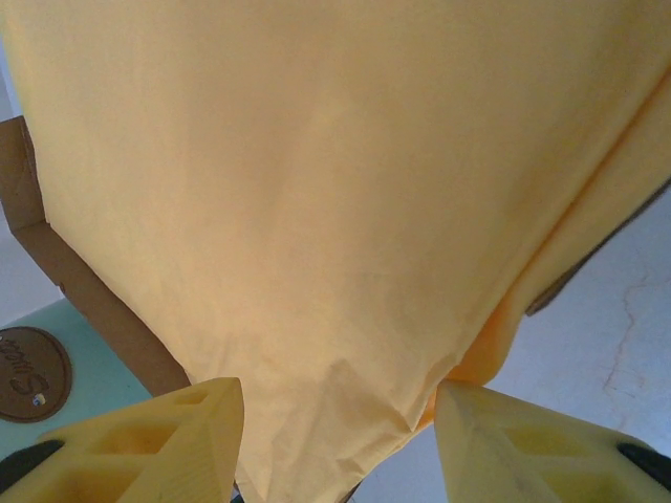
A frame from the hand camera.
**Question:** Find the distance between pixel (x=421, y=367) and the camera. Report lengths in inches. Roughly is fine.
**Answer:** 4

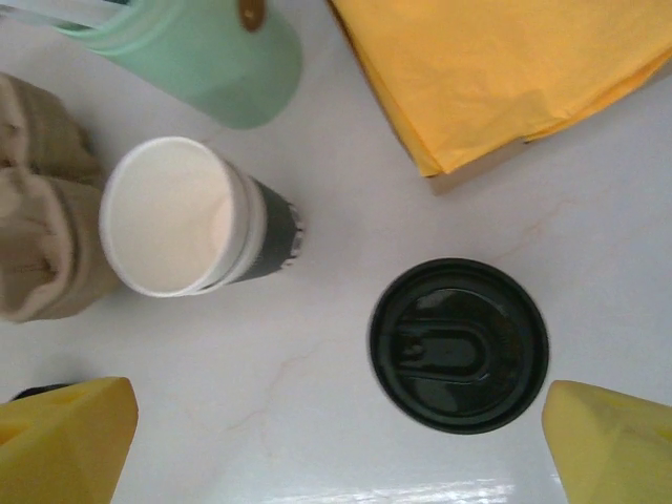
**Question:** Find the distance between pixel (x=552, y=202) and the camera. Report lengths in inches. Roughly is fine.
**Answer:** 11

